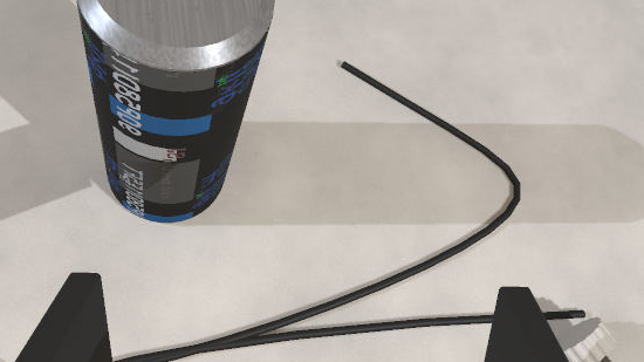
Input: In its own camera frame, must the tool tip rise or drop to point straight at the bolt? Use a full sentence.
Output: In the wrist camera image, pointing straight at the bolt requires the gripper to move down.
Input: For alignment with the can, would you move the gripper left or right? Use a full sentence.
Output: Aligning the TCP with the can requires a shift to the left.
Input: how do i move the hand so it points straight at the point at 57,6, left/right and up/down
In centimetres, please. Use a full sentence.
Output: You point straight at the point at 57,6 after moving 12.6 cm left and 2.7 cm up.
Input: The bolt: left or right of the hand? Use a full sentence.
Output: In this image, the bolt sits on the gripper's right.
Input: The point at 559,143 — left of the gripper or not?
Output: No
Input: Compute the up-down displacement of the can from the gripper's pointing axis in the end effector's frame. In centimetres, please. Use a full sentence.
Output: In the tool frame, the up-or-down offset from the tool line to the can is 4.3 cm up.
